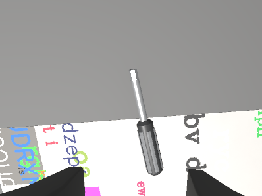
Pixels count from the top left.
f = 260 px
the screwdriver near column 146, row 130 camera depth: 25cm
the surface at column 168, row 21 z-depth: 25cm
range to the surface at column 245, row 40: 24cm
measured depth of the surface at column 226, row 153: 27cm
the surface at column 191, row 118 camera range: 26cm
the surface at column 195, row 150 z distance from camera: 27cm
